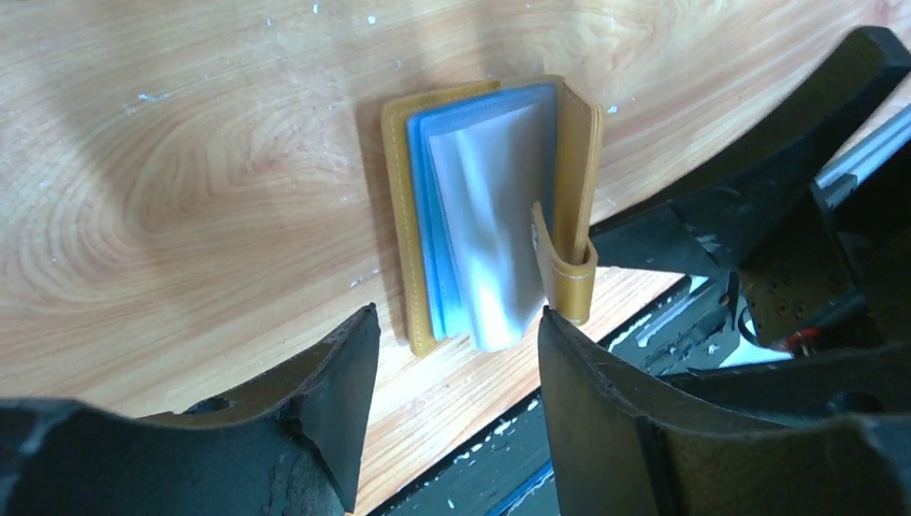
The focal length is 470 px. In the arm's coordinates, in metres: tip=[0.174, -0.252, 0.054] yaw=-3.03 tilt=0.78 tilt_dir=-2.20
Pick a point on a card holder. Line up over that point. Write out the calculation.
Card holder: pixel (457, 129)
Spot straight below the gripper: (398, 274)
Offset right in the image ≈ 0.009 m
Offset up in the image ≈ 0.057 m
Image right, in the arm's axes = (cos(yaw), sin(yaw)) = (cos(-3.03), sin(-3.03)) = (-0.994, -0.111)
Image up, in the arm's axes = (-sin(yaw), cos(yaw)) = (0.111, -0.994)
Move = offset right × image right + offset up × image up = 0.009 × (-0.994, -0.111) + 0.057 × (0.111, -0.994) = (-0.003, -0.058) m
New position = tip + move = (0.174, -0.252) + (-0.003, -0.058) = (0.171, -0.310) m
Length of the move = √((-0.003)² + (-0.058)²) = 0.058 m
Already lined up (within 0.02 m)? 0.058 ≥ 0.02, so no
